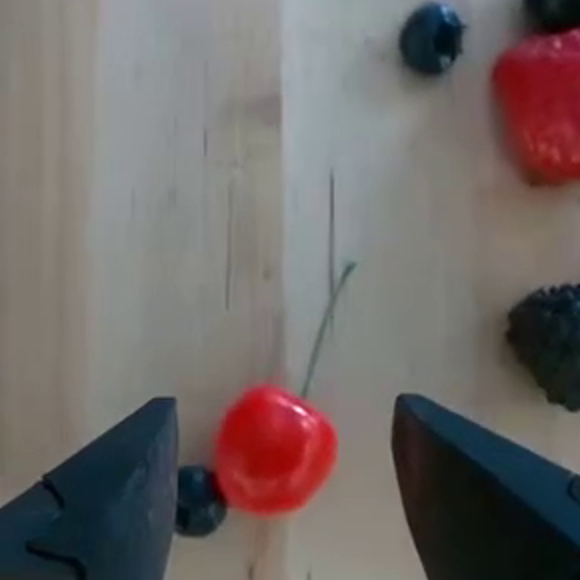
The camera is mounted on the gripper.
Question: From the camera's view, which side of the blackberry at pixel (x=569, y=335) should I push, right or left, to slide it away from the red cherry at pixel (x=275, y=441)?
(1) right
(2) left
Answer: (2) left

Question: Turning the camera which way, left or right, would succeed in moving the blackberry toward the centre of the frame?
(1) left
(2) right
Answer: (2) right

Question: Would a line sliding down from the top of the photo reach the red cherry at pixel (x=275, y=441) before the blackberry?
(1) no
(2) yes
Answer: (1) no

